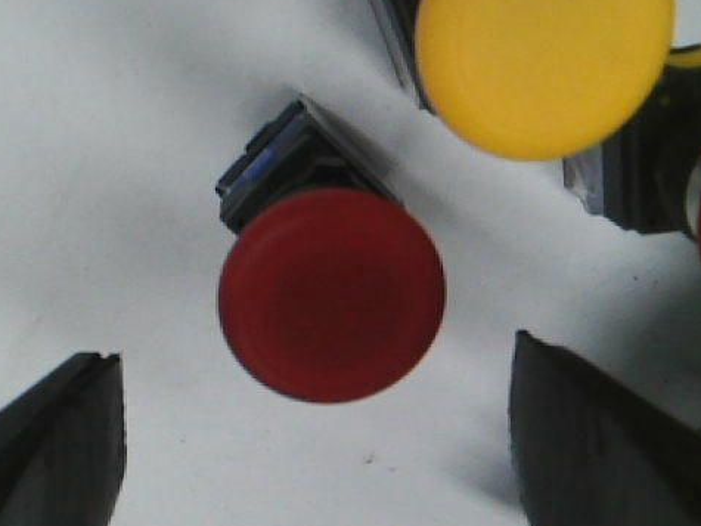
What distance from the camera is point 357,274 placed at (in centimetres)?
11.8

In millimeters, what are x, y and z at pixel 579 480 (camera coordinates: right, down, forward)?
(30, 28, 97)

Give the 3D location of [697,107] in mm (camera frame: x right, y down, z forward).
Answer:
(70, -31, 149)

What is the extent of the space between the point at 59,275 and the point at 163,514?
3.29 inches

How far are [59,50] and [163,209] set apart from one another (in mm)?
46

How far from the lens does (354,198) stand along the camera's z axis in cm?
11.6

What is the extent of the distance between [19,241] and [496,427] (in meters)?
0.15

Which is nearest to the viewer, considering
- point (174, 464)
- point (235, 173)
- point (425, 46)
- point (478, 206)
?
point (425, 46)

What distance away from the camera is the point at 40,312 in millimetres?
196

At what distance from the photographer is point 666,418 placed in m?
0.09

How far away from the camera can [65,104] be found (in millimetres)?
176

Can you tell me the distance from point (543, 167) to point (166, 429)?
0.430 ft

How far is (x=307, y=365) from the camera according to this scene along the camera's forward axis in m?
0.12

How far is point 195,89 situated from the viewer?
0.18m

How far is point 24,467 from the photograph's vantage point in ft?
0.26

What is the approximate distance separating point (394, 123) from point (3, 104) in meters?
0.10

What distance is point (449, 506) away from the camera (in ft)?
0.78

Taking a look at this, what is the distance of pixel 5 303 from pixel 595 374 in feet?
0.51

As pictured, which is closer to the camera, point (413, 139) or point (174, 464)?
point (413, 139)

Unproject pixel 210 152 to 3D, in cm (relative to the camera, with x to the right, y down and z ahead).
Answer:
(-3.6, -2.8, 18.4)

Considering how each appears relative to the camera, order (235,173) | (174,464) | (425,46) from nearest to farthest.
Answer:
(425,46) < (235,173) < (174,464)

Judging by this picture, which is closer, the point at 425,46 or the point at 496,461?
the point at 425,46

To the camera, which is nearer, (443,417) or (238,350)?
(238,350)
